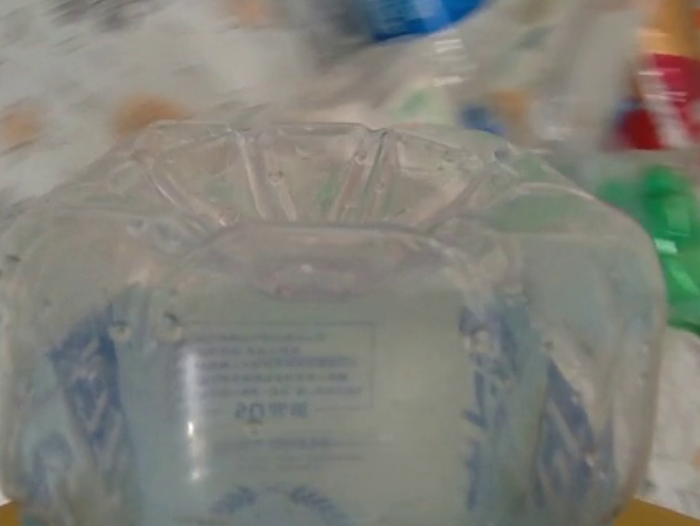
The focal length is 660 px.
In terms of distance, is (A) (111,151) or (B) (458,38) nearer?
(A) (111,151)

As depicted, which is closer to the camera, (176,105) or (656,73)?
(176,105)

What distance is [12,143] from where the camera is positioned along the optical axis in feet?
0.710

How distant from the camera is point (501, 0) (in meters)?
0.337

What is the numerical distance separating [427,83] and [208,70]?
0.310 feet

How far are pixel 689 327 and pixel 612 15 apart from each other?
209mm

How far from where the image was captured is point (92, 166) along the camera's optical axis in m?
0.233

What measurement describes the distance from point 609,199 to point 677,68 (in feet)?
0.265

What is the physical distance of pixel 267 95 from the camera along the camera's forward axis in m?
0.277

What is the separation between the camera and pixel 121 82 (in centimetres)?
23.8

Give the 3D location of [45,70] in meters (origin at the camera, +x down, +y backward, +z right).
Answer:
(-0.068, -0.221, -0.107)

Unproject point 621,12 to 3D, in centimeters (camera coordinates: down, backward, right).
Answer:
(-12.9, -34.4, 13.9)

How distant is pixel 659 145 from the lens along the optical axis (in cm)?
38.3

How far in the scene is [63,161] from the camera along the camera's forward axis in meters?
0.227

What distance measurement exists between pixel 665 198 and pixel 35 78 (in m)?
0.338

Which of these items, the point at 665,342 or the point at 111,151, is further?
the point at 665,342

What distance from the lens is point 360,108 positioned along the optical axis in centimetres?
30.7
